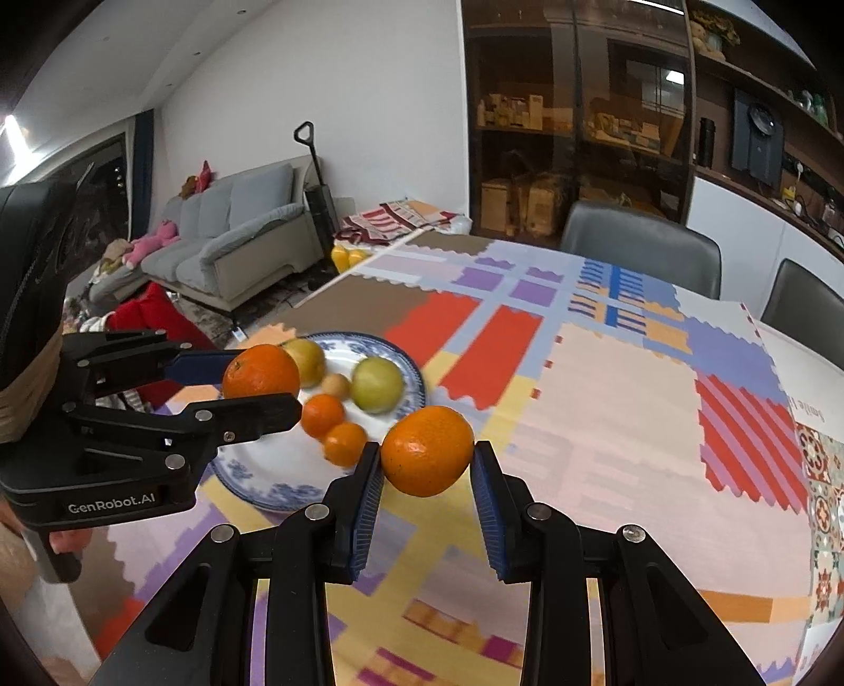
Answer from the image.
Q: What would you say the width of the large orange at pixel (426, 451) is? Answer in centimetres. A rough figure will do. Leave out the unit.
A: 3
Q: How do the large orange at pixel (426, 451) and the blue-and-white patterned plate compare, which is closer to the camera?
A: large orange
